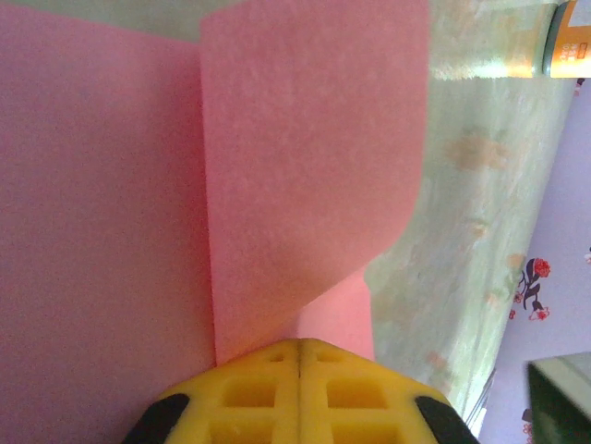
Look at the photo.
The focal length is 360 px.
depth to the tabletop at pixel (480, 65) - 6.4 inches
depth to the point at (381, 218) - 4.4 inches
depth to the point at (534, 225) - 21.5 inches
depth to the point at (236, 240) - 2.7 inches
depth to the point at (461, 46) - 5.5 inches
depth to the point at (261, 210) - 2.8 inches
